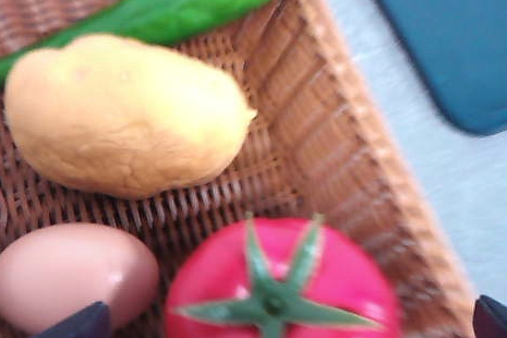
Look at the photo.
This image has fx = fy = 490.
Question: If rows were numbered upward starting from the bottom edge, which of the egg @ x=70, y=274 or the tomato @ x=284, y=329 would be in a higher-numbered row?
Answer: the egg

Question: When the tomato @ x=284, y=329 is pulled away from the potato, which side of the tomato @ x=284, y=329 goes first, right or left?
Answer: right

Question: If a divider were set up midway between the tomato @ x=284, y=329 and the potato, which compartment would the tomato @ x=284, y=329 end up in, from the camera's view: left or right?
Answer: right

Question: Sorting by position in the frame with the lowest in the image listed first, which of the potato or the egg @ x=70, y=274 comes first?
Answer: the egg

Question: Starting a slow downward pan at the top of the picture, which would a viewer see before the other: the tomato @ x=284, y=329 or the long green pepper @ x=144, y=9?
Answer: the long green pepper

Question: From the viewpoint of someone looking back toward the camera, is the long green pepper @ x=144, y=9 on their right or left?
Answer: right

